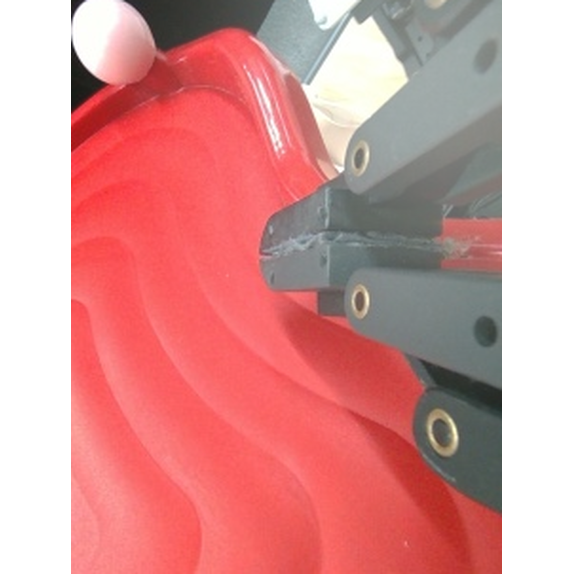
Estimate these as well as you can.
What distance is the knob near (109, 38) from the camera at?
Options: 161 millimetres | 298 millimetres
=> 161 millimetres
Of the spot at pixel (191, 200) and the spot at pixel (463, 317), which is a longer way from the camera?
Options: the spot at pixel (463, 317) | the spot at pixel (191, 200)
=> the spot at pixel (191, 200)
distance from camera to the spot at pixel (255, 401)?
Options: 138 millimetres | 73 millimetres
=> 138 millimetres
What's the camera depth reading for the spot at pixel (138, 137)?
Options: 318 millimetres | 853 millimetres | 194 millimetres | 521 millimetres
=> 194 millimetres
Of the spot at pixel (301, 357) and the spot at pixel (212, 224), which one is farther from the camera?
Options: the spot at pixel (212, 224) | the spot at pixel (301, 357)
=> the spot at pixel (212, 224)
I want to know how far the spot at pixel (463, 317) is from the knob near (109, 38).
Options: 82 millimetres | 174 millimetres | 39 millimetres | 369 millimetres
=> 174 millimetres
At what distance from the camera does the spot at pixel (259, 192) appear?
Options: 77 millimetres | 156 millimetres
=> 156 millimetres
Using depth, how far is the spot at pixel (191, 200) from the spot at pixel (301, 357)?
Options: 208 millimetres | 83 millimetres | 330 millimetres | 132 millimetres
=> 83 millimetres
